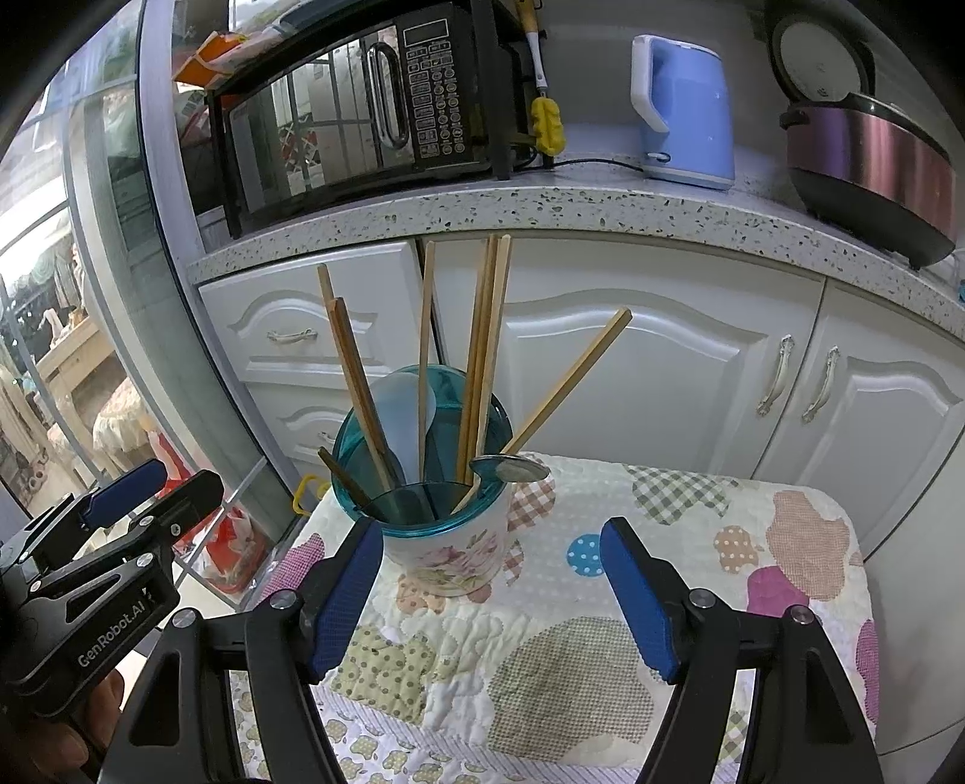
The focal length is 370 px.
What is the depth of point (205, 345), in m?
0.558
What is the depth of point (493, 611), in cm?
26.4
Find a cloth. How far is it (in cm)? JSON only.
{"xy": [524, 679], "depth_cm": 21.9}
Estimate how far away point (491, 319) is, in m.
0.223
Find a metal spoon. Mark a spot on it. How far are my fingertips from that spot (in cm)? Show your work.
Where the fingertips would meet: pixel (489, 530), depth ≈ 12.9 cm
Metal spoon: pixel (487, 467), depth ≈ 20.6 cm
Ahead = object depth − fingertip depth = 20.6 − 12.9 = 7.7 cm
Right of the fingertips ≈ 0.0 cm
Down from the fingertips ≈ -1.5 cm
Straight-line distance = √(ahead² + right² + down²) = √(7.7² + 0.0² + (-1.5)²) = 7.8 cm
